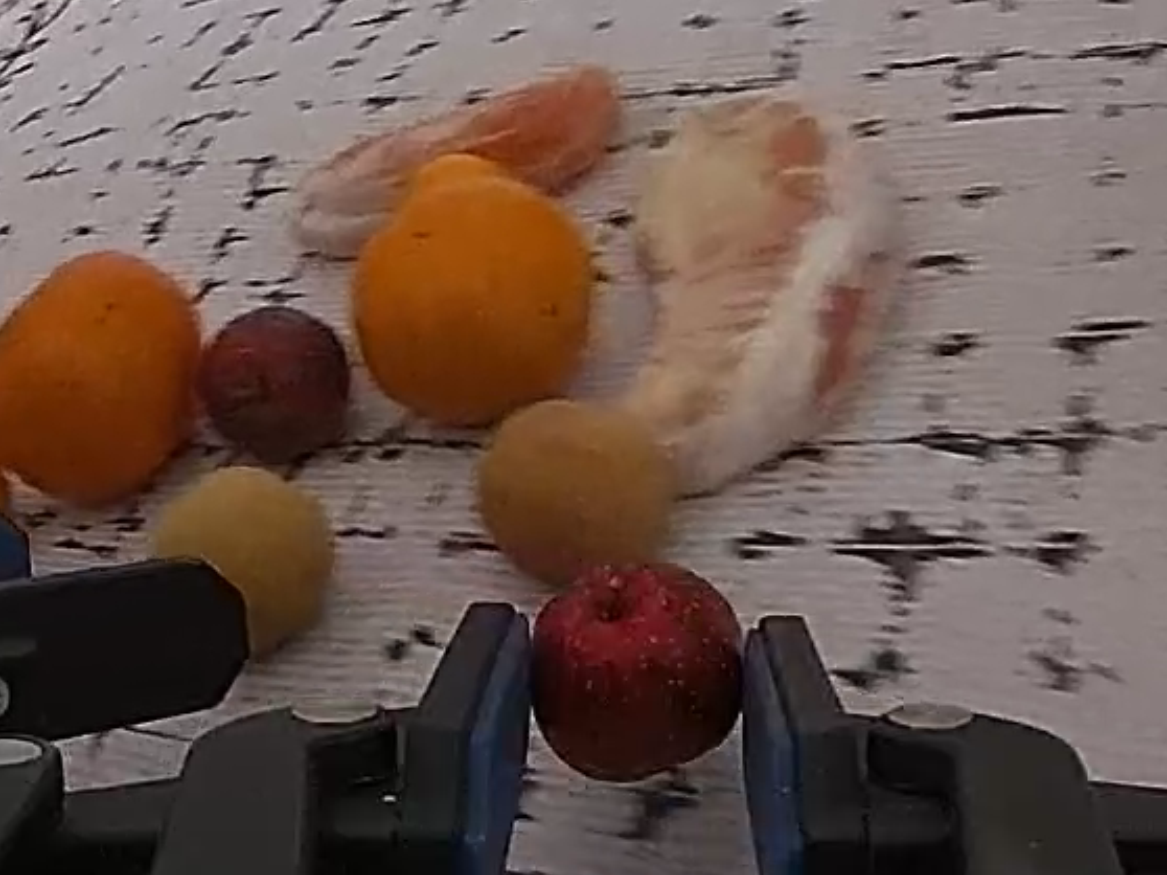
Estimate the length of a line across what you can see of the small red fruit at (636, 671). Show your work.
True size ~ 2.0 cm
Opposite edges: (636, 564), (636, 781)
Apparent size = 781 - 564 = 217 px
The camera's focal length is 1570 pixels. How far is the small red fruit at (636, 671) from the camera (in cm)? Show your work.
Depth = focal length * true size / apparent size = 1570 * 2.0 / 217 = 14.5 cm
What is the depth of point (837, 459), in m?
0.22
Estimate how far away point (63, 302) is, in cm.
24.9
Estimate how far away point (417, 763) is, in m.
0.10
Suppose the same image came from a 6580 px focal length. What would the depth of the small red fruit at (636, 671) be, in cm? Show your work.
Depth = focal length * true size / apparent size = 6580 * 2.0 / 217 = 60.6 cm
